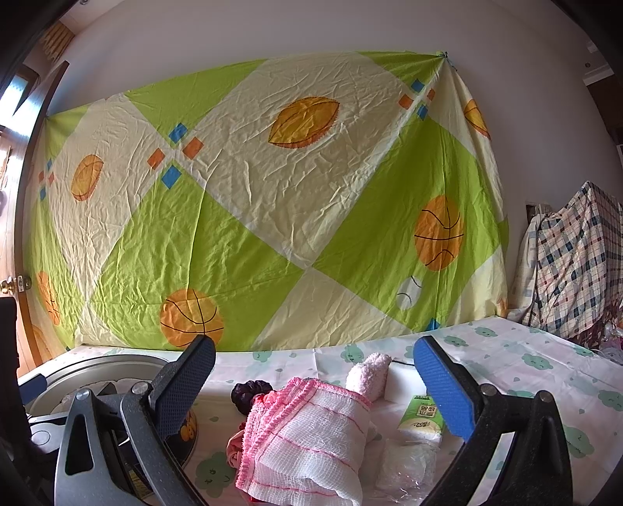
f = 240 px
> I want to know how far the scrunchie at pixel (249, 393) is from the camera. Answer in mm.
It's 281 mm away.
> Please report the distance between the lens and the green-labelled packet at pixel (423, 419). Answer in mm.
Somewhere near 193 mm.
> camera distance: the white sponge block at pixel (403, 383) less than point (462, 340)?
yes
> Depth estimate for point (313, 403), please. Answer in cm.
Depth: 19 cm.
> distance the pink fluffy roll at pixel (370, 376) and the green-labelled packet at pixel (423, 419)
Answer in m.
They're about 0.08 m apart.
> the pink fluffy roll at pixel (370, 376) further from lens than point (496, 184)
no
